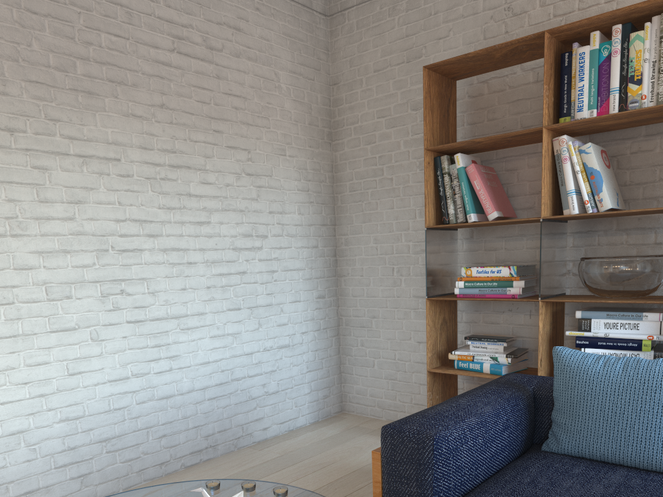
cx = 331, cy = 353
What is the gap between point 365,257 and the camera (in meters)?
4.01

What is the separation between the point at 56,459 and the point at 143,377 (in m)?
0.59

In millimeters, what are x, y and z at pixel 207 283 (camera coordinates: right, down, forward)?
(-727, -414, 3310)

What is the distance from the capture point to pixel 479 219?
3.12 meters

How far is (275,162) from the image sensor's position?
3638 millimetres

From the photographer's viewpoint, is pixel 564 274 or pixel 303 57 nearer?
pixel 564 274

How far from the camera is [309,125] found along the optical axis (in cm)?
384

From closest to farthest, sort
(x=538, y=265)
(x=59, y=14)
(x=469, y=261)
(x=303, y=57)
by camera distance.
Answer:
(x=59, y=14), (x=538, y=265), (x=469, y=261), (x=303, y=57)

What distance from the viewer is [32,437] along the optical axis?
104 inches

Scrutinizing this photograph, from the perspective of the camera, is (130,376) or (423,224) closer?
(130,376)

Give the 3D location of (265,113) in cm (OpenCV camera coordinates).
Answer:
(-42, -151, 354)

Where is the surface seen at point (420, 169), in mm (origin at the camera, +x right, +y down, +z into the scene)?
(570, -1183, 3617)

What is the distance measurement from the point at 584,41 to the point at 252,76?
73.1 inches

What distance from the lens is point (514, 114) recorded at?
318cm

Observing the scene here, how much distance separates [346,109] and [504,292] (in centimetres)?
184

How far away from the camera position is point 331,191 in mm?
4066

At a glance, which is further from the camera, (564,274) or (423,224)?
(423,224)

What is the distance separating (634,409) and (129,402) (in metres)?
2.36

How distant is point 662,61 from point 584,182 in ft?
1.82

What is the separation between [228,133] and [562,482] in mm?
2660

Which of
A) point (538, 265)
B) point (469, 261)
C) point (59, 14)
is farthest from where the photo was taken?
point (469, 261)

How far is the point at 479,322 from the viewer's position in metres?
3.51

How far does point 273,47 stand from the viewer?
11.6 feet
